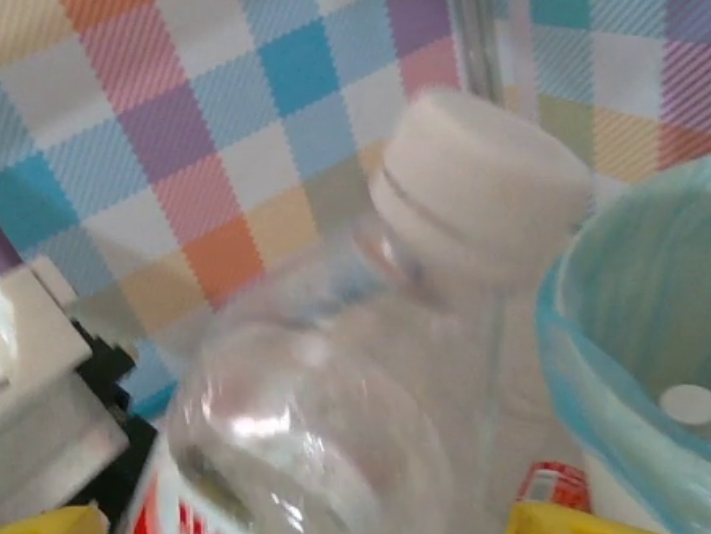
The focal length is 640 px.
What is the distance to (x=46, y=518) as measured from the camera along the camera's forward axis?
7.9 centimetres

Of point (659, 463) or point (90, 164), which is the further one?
point (90, 164)

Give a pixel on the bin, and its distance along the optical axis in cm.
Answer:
(593, 393), 28.6 cm

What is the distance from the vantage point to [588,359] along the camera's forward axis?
296 mm

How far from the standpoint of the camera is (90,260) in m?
0.708

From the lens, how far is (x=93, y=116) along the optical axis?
0.650 m

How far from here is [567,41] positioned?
0.761 m

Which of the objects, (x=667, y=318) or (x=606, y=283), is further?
(x=667, y=318)

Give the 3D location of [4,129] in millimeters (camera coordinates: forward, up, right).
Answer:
(610, 139, -350)

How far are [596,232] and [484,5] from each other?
1.796ft

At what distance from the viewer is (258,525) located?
112 millimetres

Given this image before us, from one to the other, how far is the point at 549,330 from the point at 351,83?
1.818 feet

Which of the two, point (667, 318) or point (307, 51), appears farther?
point (307, 51)

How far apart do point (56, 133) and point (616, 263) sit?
1.770 feet

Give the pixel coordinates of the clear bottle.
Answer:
[301,523]

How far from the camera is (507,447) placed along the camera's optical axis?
62.2 centimetres

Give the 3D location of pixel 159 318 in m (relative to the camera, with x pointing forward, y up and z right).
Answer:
(0.786, -0.066, -0.247)

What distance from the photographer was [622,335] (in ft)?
1.395

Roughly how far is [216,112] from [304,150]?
0.127 meters
